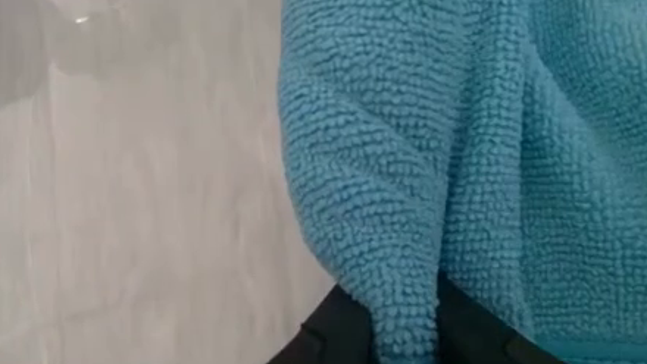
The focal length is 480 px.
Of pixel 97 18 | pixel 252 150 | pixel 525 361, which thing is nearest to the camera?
pixel 525 361

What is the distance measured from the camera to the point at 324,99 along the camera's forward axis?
0.091 meters

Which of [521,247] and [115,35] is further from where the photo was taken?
[115,35]

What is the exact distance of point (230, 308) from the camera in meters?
0.137

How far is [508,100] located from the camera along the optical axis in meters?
0.101

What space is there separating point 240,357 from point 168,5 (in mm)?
115

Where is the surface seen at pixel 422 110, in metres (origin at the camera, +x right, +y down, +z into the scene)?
(0.019, -0.014, 0.093)

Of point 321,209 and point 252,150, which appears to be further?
point 252,150

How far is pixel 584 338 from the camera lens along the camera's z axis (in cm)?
9.8

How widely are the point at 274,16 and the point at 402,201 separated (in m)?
0.087

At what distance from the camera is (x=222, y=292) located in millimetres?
139

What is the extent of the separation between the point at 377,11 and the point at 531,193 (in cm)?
5.2

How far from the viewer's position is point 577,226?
0.101 meters

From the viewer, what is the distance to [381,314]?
7.7 centimetres

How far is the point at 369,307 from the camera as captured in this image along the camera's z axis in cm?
8.1

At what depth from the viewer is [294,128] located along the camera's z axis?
9.4cm

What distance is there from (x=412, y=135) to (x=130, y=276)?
10.4 cm

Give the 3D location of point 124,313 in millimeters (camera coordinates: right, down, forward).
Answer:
(-61, 41, 149)

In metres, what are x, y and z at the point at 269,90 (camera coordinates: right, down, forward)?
(-0.016, -0.027, 0.145)

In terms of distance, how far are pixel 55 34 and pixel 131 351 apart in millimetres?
115

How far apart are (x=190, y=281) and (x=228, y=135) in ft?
0.147

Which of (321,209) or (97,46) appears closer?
(321,209)

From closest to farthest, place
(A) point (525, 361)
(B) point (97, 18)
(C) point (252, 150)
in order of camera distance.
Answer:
(A) point (525, 361), (C) point (252, 150), (B) point (97, 18)
